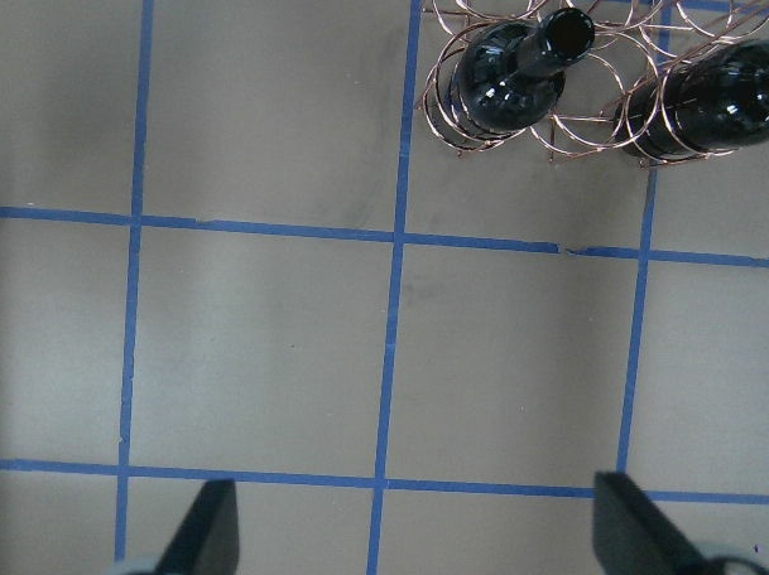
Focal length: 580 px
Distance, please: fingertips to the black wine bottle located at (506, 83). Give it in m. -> about 0.279 m
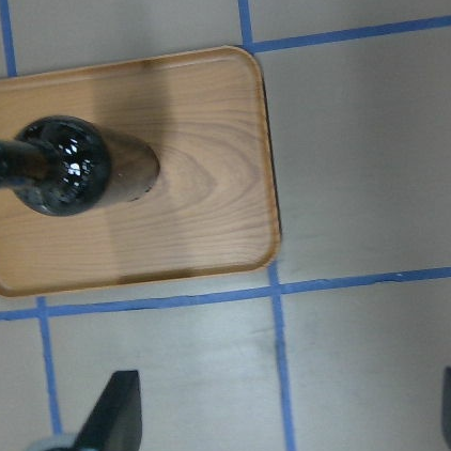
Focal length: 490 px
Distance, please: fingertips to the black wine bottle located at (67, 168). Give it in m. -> about 0.223 m
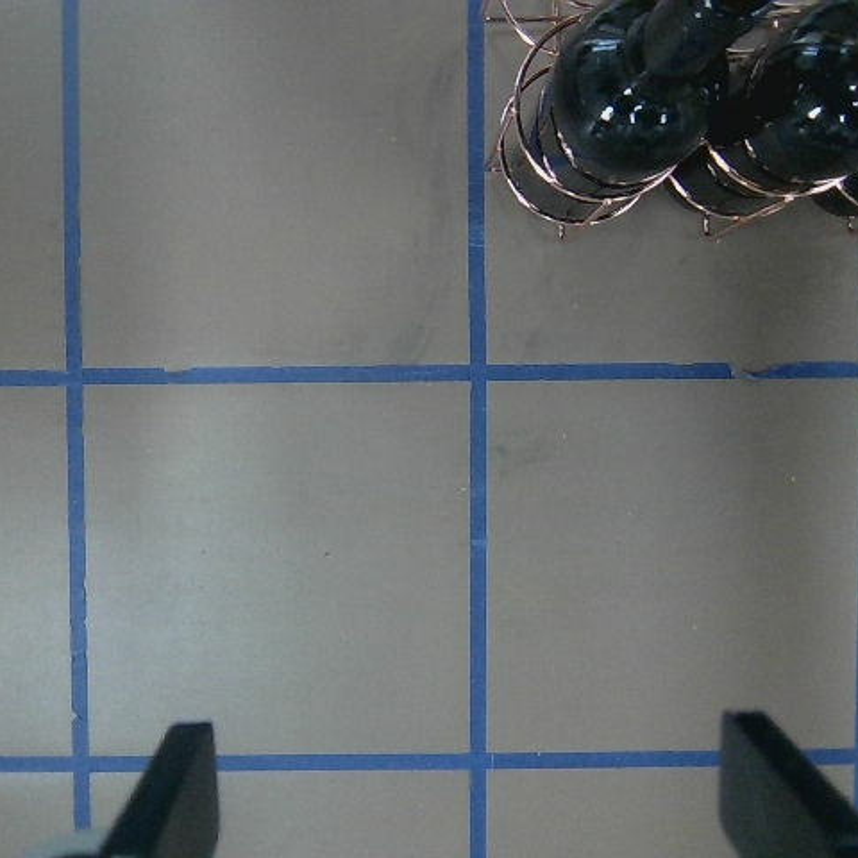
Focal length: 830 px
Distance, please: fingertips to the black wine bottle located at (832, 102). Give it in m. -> about 0.296 m
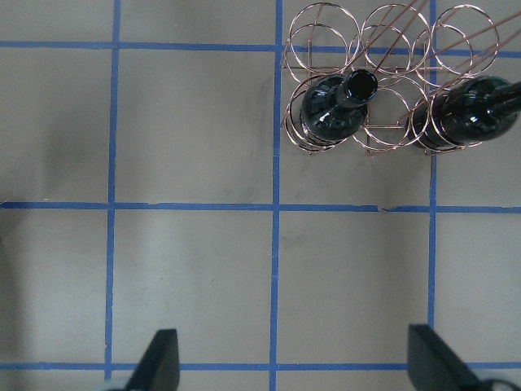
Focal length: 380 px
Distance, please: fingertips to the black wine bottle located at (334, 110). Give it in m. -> about 0.268 m
